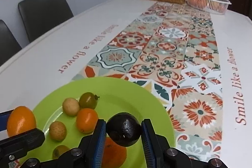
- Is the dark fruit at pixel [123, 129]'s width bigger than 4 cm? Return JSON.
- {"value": false}
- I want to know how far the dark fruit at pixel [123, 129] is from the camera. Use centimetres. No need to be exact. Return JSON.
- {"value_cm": 11}
